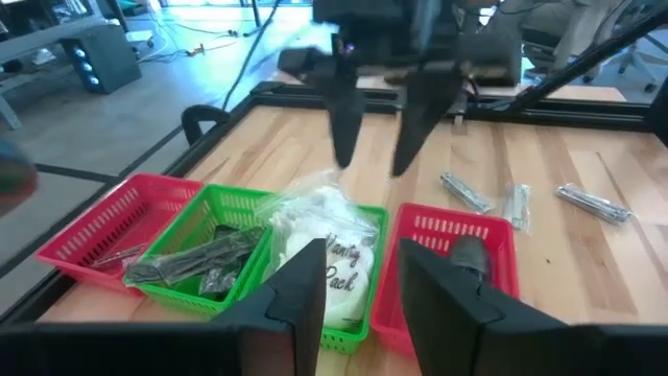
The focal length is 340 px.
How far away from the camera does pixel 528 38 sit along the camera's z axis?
204.5 centimetres

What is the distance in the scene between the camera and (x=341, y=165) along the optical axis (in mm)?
280

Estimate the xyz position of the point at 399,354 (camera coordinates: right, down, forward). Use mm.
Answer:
(56, 146, 300)

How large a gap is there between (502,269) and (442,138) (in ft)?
1.02

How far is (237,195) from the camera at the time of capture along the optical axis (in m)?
0.42

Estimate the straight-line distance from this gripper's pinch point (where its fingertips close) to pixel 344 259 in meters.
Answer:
0.18

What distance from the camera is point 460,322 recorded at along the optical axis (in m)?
0.06

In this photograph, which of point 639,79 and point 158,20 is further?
point 158,20

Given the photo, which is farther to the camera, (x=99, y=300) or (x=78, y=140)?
(x=78, y=140)

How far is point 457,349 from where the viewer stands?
6.6cm

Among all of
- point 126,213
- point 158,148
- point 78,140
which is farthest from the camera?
point 78,140

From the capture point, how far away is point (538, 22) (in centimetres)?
197.1

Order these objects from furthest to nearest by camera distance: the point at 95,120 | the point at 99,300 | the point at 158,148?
the point at 95,120, the point at 158,148, the point at 99,300

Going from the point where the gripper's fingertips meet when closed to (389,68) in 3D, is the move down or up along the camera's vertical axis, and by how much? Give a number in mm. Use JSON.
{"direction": "up", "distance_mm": 108}

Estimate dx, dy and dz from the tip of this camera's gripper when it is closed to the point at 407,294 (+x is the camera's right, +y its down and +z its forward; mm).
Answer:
(10, 9, -16)

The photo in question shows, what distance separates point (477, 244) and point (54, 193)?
8.240 feet

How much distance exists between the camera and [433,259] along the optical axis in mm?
87

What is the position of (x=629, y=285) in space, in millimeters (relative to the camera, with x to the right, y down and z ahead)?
(297, 95, 338)

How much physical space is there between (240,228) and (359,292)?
0.20m

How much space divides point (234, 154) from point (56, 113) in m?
3.39

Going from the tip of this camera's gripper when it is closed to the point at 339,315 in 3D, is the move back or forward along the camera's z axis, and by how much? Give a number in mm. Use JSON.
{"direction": "forward", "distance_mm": 170}

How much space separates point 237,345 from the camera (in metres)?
0.03

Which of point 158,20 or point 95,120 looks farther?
point 158,20

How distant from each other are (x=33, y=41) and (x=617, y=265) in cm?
413.8

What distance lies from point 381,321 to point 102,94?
3.89 metres

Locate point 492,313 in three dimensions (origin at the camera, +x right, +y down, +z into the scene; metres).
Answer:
(0.028, 0.022, 0.061)

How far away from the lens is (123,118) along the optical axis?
9.163 ft
